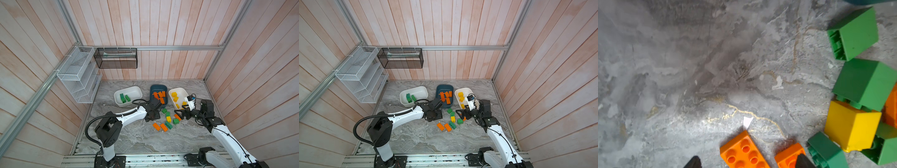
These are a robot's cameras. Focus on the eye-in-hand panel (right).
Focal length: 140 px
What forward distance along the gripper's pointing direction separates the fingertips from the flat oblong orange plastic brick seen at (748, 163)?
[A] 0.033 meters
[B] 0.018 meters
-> [A] 0.033 meters
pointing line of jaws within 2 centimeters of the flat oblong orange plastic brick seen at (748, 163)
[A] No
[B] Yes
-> [A] No
